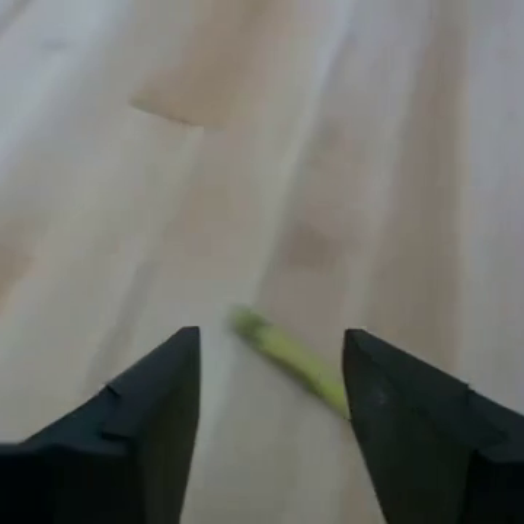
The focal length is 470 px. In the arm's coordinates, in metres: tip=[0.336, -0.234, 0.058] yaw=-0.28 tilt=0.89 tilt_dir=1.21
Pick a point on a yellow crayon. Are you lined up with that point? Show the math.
Yellow crayon: at (288, 364)
Going straight down, the gripper lands at: (244, 412)
Offset right in the picture ≈ 0.017 m
Offset up in the picture ≈ 0.017 m
Picture right, in the arm's axes = (cos(yaw), sin(yaw)) = (cos(-0.28), sin(-0.28)) = (0.961, -0.276)
Picture up, in the arm's axes = (-sin(yaw), cos(yaw)) = (0.276, 0.961)
Move = offset right · picture right + offset up · picture up = 0.017 · (0.961, -0.276) + 0.017 · (0.276, 0.961) = (0.021, 0.012) m
New position = tip + move = (0.336, -0.234) + (0.021, 0.012) = (0.357, -0.222) m
Distance to move = √(0.021² + 0.012²) = 0.024 m
Lined up (within 0.02 m)? 0.024 ≥ 0.02, so no
